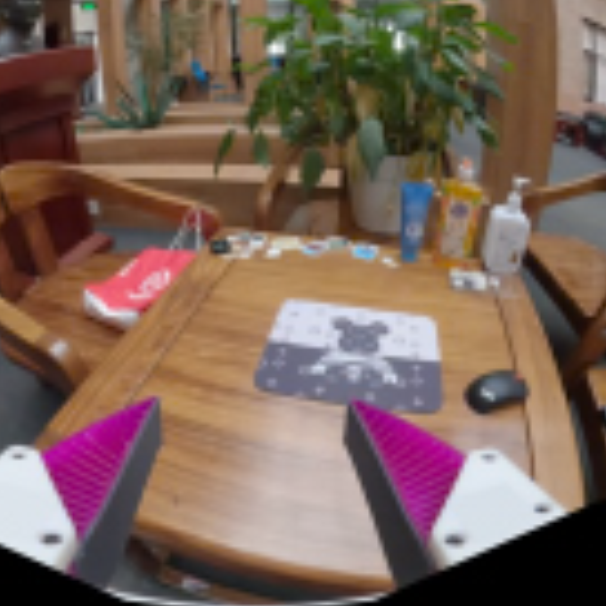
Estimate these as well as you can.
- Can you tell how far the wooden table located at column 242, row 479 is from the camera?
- 0.393 m
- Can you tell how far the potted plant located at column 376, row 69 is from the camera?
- 0.951 m
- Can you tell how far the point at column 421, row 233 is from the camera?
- 0.758 m
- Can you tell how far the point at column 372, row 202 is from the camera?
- 1.169 m
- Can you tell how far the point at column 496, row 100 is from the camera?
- 1.497 m
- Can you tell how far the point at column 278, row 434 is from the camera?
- 0.446 m
